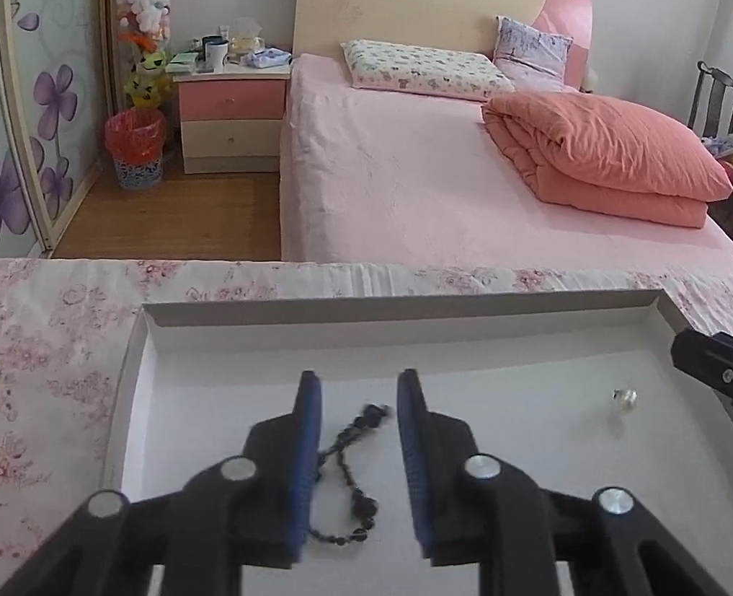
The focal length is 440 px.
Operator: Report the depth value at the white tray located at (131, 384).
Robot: Maybe 0.17 meters.
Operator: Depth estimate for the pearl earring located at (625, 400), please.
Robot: Looks like 0.22 meters.
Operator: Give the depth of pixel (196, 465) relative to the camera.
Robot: Estimated at 0.17 meters.
